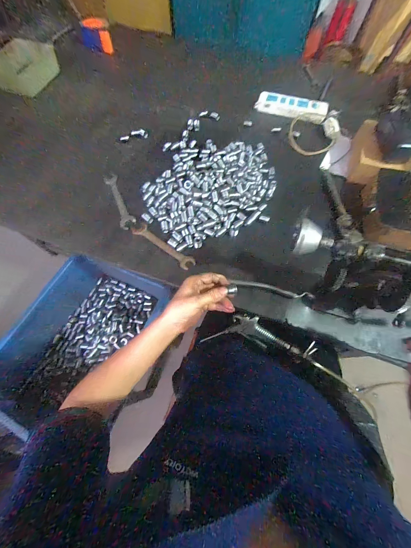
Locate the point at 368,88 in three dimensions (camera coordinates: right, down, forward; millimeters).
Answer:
(1098, -1250, 1449)

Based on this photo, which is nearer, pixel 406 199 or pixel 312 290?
pixel 312 290

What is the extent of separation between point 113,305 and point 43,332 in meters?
0.187

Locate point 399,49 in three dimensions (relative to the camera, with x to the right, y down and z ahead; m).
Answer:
(1.188, -1.373, 1.318)

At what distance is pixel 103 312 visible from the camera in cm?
63.0

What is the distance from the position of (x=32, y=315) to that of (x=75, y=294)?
0.388ft

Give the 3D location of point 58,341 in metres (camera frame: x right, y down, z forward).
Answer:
(-0.429, 0.197, 0.626)

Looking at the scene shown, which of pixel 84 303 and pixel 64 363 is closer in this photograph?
pixel 64 363

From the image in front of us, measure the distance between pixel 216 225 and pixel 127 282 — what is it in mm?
344

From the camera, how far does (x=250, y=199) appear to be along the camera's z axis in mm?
532

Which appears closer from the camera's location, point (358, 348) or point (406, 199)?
point (358, 348)

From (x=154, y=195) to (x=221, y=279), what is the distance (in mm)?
304

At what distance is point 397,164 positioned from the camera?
51.6 centimetres

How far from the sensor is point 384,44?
134.3 centimetres

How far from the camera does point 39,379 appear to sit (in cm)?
59.3

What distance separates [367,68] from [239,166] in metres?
1.779

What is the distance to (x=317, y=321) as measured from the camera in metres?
0.446

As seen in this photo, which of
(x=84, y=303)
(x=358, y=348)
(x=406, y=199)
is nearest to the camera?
(x=358, y=348)

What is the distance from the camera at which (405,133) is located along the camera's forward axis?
1.709 feet

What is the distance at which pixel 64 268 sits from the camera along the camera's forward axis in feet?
1.976

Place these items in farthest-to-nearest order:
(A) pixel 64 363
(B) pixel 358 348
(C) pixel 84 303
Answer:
(C) pixel 84 303 → (A) pixel 64 363 → (B) pixel 358 348

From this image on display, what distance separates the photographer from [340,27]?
158.3 centimetres

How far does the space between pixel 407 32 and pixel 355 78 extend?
10.87 inches
